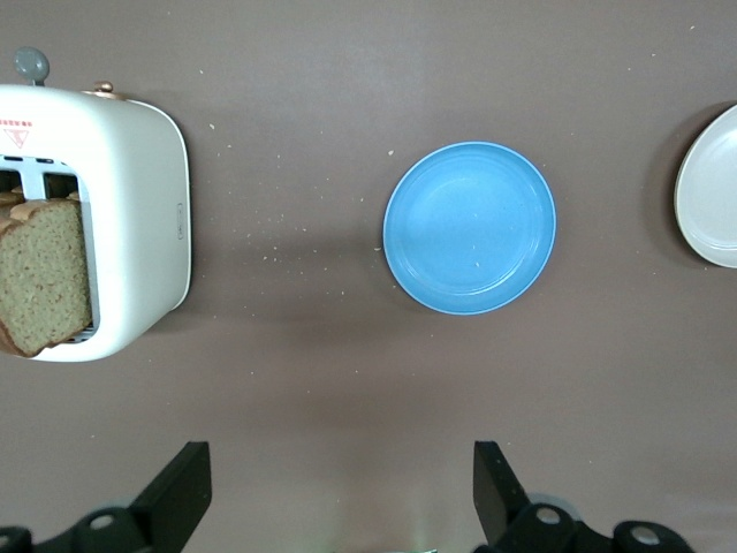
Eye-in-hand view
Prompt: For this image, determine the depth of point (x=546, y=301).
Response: Around 55.9 centimeters

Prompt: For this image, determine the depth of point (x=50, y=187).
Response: Around 35.0 centimeters

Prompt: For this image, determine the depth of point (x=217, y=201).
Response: Around 50.3 centimeters

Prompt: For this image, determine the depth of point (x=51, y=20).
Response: Around 44.4 centimeters

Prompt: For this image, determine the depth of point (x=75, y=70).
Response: Around 45.8 centimeters

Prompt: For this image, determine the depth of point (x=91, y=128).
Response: Around 33.1 centimeters

